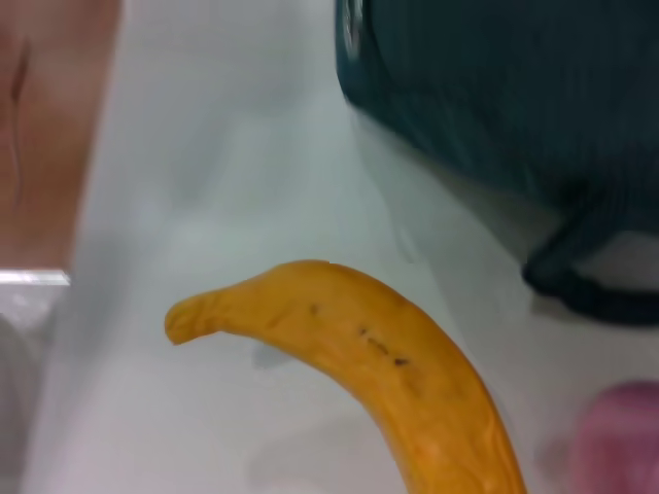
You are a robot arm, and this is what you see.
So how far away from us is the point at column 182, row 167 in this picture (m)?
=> 0.308 m
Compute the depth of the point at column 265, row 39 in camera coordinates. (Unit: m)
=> 0.341 m
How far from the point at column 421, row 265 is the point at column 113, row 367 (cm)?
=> 14.5 cm
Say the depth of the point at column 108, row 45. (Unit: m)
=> 0.333 m
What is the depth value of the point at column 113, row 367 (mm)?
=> 270 mm
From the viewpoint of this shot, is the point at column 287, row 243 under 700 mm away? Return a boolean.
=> true
